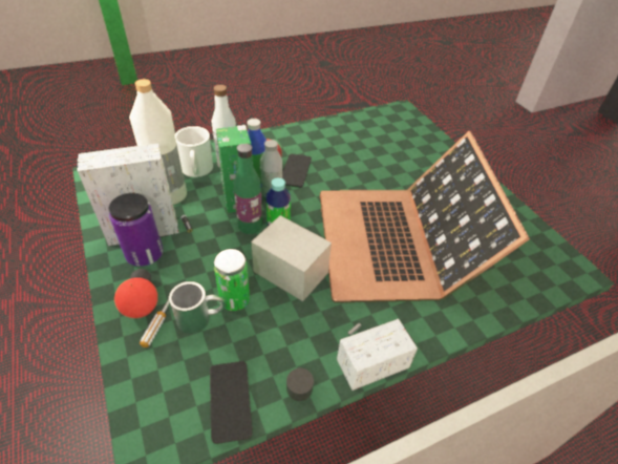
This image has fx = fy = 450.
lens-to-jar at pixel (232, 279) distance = 2.8 feet
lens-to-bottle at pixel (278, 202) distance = 3.4 feet
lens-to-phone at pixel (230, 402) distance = 2.6 feet
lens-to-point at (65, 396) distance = 4.8 feet
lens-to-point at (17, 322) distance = 5.5 feet
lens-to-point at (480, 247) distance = 3.0 feet
